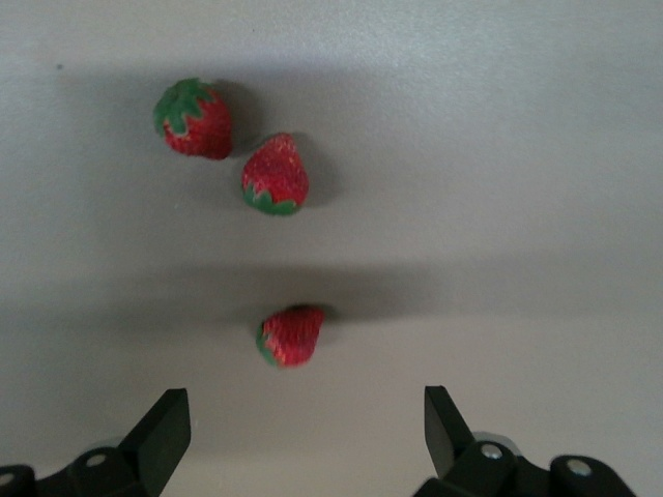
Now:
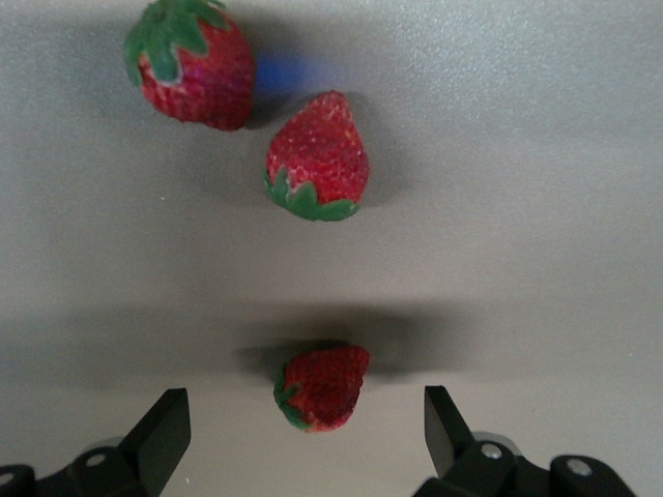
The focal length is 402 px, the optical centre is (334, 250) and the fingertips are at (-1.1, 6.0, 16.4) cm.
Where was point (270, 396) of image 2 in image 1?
[252, 340]
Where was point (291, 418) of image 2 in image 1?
[266, 356]
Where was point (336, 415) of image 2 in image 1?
[300, 356]
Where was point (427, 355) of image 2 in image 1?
[384, 303]
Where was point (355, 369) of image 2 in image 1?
[313, 320]
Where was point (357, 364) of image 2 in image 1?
[315, 318]
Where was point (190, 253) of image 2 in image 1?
[193, 241]
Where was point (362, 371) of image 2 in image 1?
[317, 325]
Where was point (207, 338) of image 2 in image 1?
[204, 300]
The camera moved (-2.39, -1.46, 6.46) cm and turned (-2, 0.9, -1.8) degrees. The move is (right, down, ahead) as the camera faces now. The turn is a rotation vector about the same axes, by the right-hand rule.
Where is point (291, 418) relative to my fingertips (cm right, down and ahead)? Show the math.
In image 1: (266, 356)
Lens distortion: small
Without the rotation = (266, 356) rotated by (2, -0.9, 1.8) degrees = (257, 339)
Parallax in y = 339 - 418 = -79 px
Pixels from centre = 339 - 250 = 89 px
Depth = (focal length * move down - pixels from centre * move ahead) / parallax = (402 * (-1.46) - 89 * 6.46) / (-79) = (-586.92 - 574.94) / (-79) = -1161.86 / (-79) = 14.7 cm
Right of the camera = (x - centre x) * depth / focal length = (291 - 334) * 14.7 / 402 = -1.6 cm
Down from the camera = (y - centre y) * depth / focal length = (418 - 250) * 14.7 / 402 = 6.1 cm
From the fingertips = (right, down, depth) - fingertips = (-1.6, 6.1, 14.7) - (-1.1, 6.0, 16.4) = (-0.5, 0.1, -1.7) cm
Is that point where the fingertips would close? yes
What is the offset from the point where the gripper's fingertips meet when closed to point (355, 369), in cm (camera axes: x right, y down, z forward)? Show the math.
In image 1: (313, 320)
Lens distortion: small
Without the rotation = (313, 320) rotated by (2, -0.9, 1.8) degrees = (305, 305)
Parallax in y = 305 - 369 = -64 px
Pixels from centre = 305 - 250 = 55 px
Depth = (focal length * move down - pixels from centre * move ahead) / parallax = (402 * (-1.46) - 55 * 6.46) / (-64) = (-586.92 - 355.3) / (-64) = -942.22 / (-64) = 14.7 cm
Right of the camera = (x - centre x) * depth / focal length = (355 - 334) * 14.7 / 402 = 0.8 cm
Down from the camera = (y - centre y) * depth / focal length = (369 - 250) * 14.7 / 402 = 4.4 cm
From the fingertips = (right, down, depth) - fingertips = (0.8, 4.4, 14.7) - (-1.1, 6.0, 16.4) = (1.9, -1.6, -1.7) cm
Is that point where the fingertips would close? maybe
